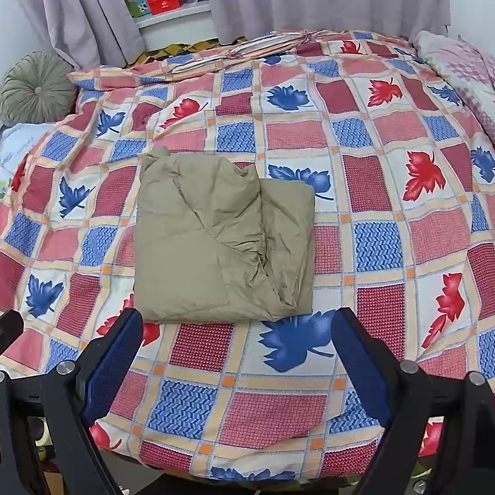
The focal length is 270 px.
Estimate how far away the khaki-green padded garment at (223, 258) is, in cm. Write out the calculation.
Actual span ≈ 24.8 cm
Edge pixels: (221, 322), (228, 160)
Span in the image = √((228 − 221)² + (322 − 160)²) = 162 px
Distance = focal length × actual span ÷ span in the image = 270 × 24.8 ÷ 162 = 41.3 cm
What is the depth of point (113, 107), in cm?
75.2
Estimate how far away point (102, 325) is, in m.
0.463
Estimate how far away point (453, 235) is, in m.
0.401
